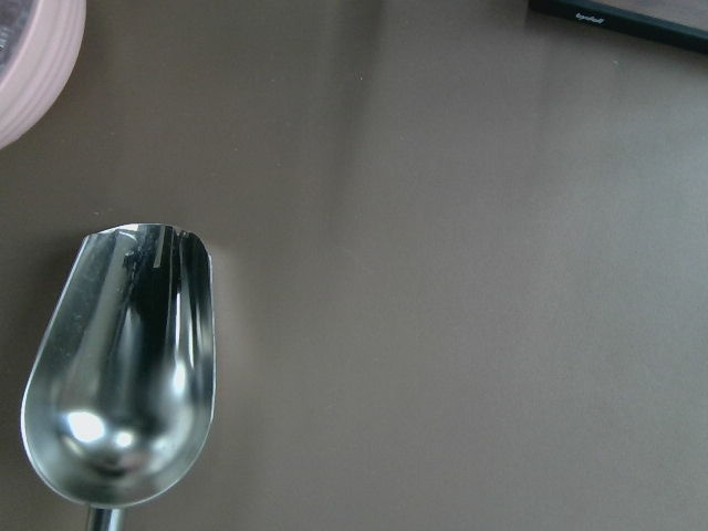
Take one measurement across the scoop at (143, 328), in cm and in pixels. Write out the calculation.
True span ≈ 14.7 cm
Endpoints: (85, 503), (177, 228)
Span in the image = √((177 - 85)² + (503 - 228)²) = 290 px
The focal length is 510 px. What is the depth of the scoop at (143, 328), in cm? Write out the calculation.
Distance from the camera = focal length × true span / span in the image = 510 × 14.7 / 290 = 25.9 cm
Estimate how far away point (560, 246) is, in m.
0.302
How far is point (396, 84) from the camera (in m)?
0.296
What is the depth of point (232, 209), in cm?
29.7
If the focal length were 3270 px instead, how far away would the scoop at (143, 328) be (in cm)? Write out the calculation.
Distance from the camera = focal length × true span / span in the image = 3270 × 14.7 / 290 = 165.8 cm
